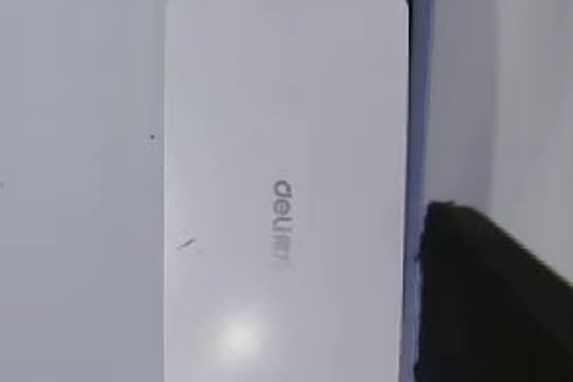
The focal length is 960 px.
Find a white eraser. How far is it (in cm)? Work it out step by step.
Pixel: (286, 49)
Opposite edges: (166, 203), (404, 209)
Apparent span = √((404 − 166)² + (209 − 203)²) = 238 px
True span ≈ 6.0 cm
Depth = focal length × true span / apparent span = 960 × 6.0 / 238 = 24.2 cm
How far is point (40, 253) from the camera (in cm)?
28.7
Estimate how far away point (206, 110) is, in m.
0.24
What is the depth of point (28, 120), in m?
0.28
